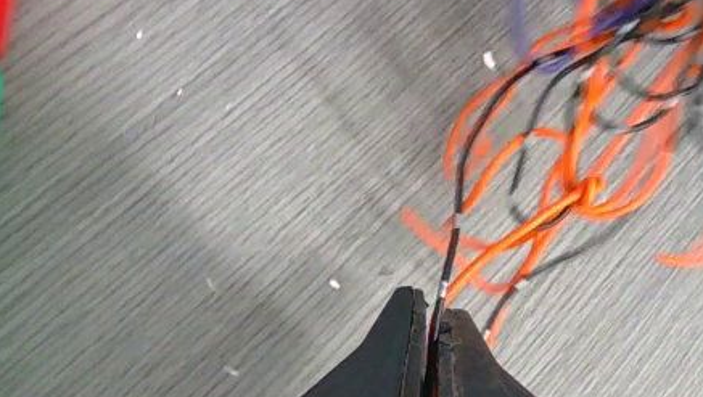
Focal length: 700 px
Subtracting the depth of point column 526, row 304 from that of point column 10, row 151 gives -1.7 in.
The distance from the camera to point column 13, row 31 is 6.6 in.
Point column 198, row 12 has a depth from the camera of 7.1 in.
